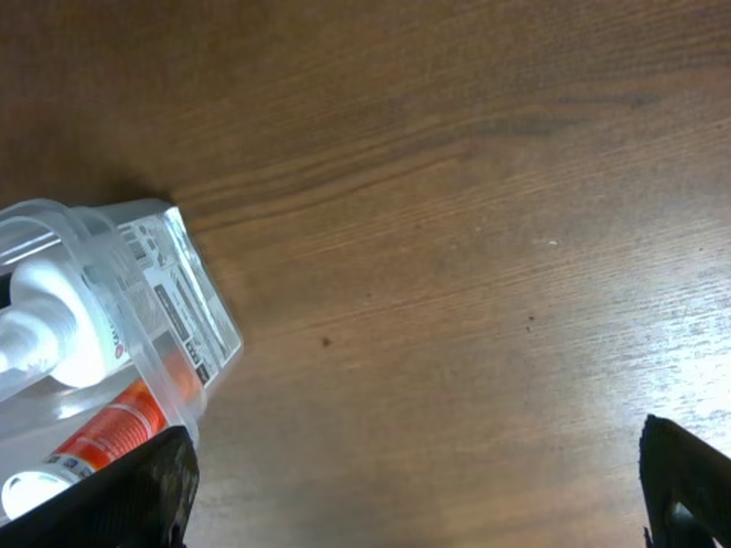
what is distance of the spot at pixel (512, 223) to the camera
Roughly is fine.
Roughly 27 cm.
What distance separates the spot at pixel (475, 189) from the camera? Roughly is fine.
The spot at pixel (475, 189) sits about 27 cm away.
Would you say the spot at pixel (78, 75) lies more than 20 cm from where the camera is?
Yes
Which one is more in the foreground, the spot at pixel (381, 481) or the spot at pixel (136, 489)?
That's the spot at pixel (136, 489).
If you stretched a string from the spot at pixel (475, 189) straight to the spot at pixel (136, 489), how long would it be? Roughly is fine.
Looks like 23 cm.
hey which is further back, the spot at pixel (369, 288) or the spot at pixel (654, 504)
Probably the spot at pixel (369, 288).
